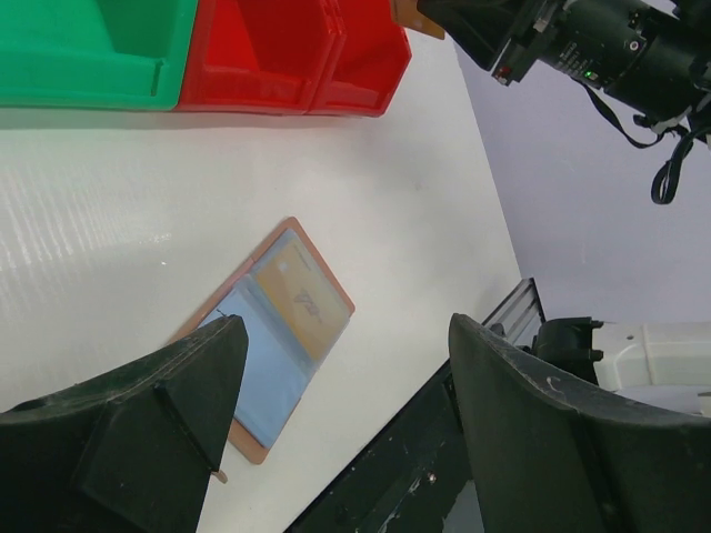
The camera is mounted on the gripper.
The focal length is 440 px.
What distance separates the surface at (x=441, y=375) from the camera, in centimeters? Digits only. 49.8
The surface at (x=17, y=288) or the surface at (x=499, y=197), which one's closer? surface at (x=17, y=288)
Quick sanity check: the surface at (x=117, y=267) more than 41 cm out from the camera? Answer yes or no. no
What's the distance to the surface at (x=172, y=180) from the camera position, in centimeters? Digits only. 28.1
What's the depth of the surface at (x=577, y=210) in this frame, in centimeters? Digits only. 73.6
